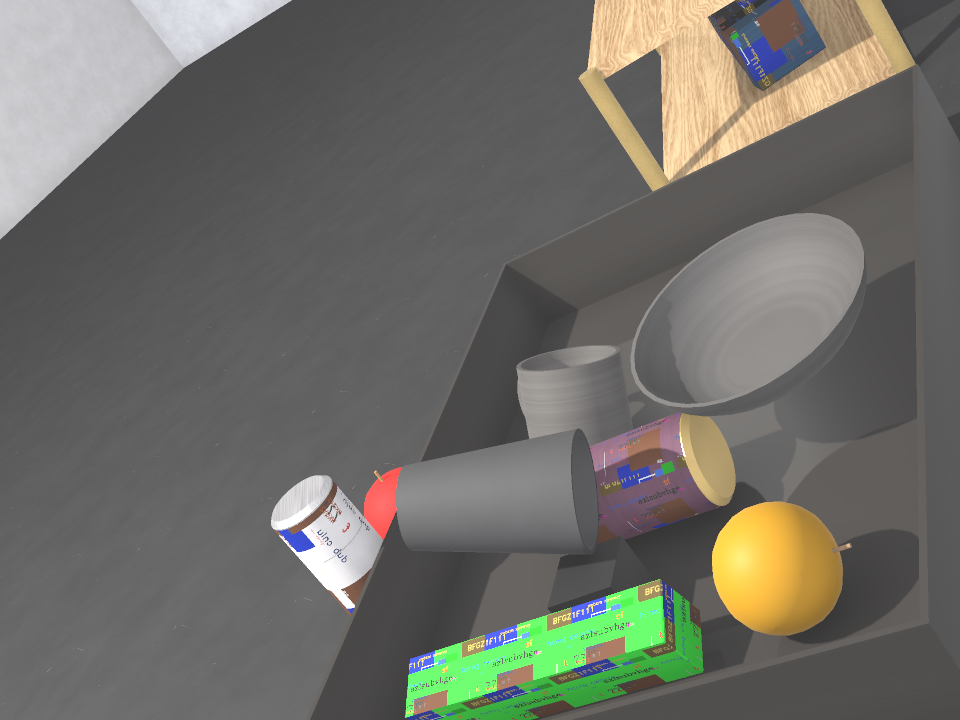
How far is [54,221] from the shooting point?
3945 mm

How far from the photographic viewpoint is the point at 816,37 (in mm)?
1393

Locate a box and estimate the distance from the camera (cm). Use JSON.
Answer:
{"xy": [773, 41], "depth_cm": 138.9}

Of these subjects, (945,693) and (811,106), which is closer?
(945,693)

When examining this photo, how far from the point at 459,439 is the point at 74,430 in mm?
1086

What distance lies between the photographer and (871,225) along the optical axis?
1077 millimetres

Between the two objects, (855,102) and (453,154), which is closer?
(855,102)

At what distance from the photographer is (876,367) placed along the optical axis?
0.92 m

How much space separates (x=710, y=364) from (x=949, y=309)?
15.9 centimetres

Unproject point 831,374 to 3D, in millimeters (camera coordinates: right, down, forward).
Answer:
(239, 10, 946)

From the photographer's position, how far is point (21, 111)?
455.9 centimetres

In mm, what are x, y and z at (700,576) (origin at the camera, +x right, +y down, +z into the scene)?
(135, 133, 856)

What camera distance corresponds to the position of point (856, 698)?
0.65m

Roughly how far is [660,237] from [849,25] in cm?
37.0

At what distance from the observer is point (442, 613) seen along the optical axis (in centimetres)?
100.1

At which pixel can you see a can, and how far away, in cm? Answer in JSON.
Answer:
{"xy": [661, 475], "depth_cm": 87.5}

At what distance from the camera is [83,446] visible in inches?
75.91

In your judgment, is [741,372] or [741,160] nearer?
[741,372]

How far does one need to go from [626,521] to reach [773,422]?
0.422 ft
